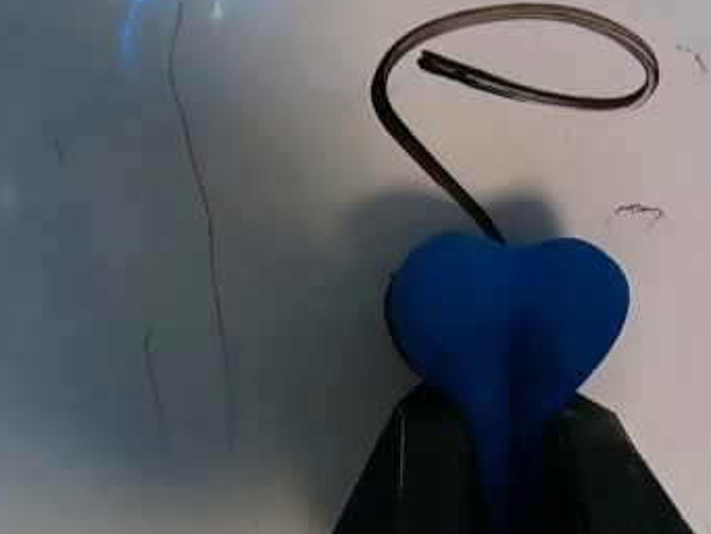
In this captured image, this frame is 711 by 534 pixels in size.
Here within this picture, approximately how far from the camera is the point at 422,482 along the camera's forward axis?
9.3 centimetres

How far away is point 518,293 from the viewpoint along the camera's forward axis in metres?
0.116

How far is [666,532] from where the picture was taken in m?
0.085

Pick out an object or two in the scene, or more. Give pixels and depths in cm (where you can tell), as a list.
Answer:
- black loop scribble [513, 63]
- small blue eraser [505, 322]: 11.4 cm

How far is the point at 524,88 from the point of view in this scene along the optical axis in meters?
0.132

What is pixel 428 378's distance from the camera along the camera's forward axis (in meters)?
0.112

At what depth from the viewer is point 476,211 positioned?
0.134 meters

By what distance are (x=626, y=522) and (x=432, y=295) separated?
42 millimetres

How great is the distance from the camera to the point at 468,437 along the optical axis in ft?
0.341

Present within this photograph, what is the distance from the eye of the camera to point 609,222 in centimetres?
13.8

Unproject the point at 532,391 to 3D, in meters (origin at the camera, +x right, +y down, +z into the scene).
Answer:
(0.025, 0.017, 0.111)

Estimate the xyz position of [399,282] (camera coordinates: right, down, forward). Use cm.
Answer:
(0.6, 0.2, 11.7)
